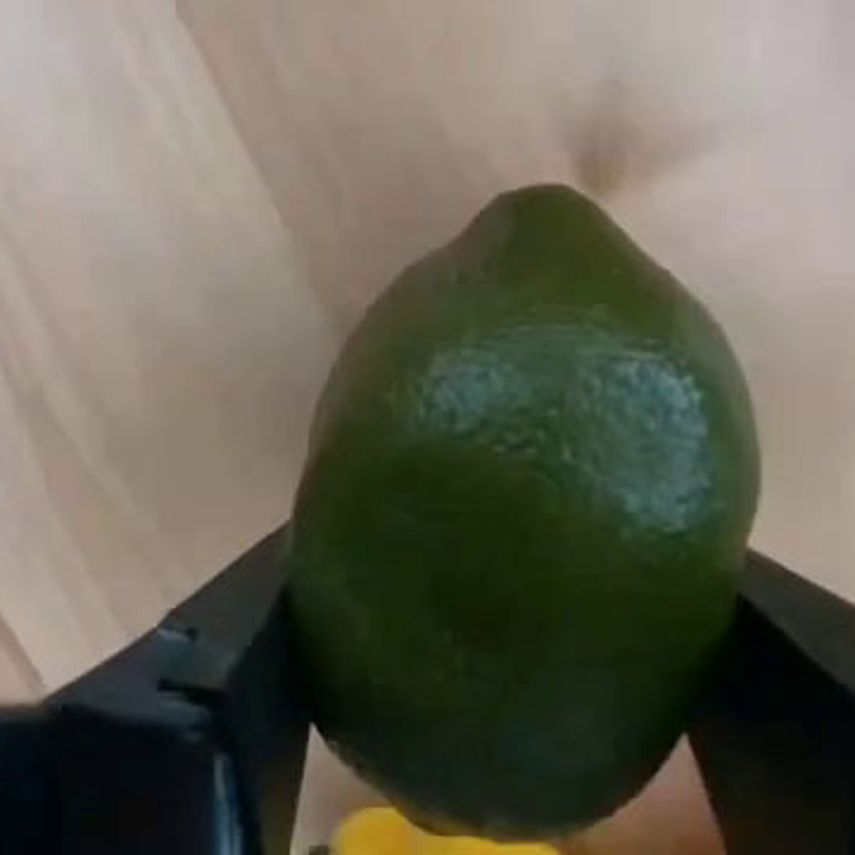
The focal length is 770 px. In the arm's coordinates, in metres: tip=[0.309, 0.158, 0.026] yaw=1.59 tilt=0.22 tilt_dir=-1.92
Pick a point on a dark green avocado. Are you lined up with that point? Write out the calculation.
Dark green avocado: pixel (523, 514)
Where the gripper would land: (497, 562)
Offset right in the image ≈ 0.006 m
Offset up in the image ≈ 0.022 m
Image right, in the arm's axes = (cos(yaw), sin(yaw)) = (cos(1.59), sin(1.59)) = (-0.019, 1.000)
Image up, in the arm's axes = (-sin(yaw), cos(yaw)) = (-1.000, -0.019)
Move = offset right × image right + offset up × image up = 0.006 × (-0.019, 1.000) + 0.022 × (-1.000, -0.019) = (-0.022, 0.006) m
New position = tip + move = (0.309, 0.158) + (-0.022, 0.006) = (0.287, 0.164) m
Length of the move = √((-0.022)² + 0.006²) = 0.023 m
Lined up (within 0.02 m)? 0.023 ≥ 0.02, so no
